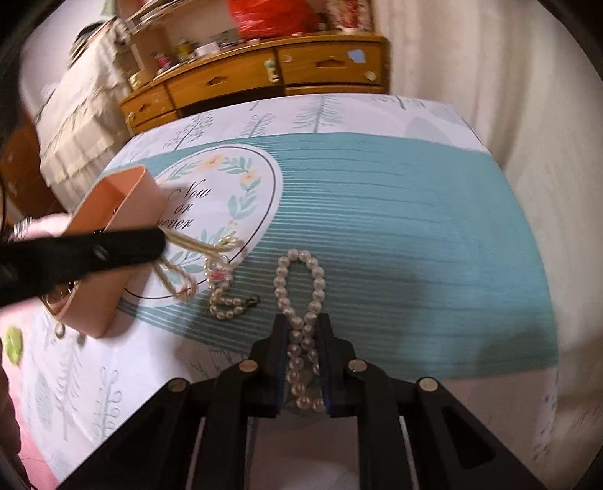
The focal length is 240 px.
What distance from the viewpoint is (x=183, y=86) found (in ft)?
2.288

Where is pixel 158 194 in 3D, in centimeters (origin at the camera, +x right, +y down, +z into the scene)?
(-14.5, -5.4, 20.3)

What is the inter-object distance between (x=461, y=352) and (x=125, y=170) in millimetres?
348

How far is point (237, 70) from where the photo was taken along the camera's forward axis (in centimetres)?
64.2

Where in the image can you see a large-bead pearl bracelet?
(300, 279)

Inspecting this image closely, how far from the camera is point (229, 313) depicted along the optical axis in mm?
138

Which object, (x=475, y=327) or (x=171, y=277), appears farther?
(x=171, y=277)

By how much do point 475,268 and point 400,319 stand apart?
7.0 centimetres

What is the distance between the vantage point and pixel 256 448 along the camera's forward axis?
91 millimetres

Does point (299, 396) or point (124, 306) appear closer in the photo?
point (299, 396)

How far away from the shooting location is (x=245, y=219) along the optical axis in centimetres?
18.4

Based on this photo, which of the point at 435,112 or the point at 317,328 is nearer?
the point at 317,328

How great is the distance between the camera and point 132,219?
0.172 m

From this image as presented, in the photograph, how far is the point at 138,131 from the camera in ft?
2.886

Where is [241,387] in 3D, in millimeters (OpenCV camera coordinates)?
(-19, 44, 61)

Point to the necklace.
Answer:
(220,281)

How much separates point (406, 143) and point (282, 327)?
222 millimetres

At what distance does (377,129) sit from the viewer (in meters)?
0.237

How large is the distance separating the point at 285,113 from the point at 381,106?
0.135 m
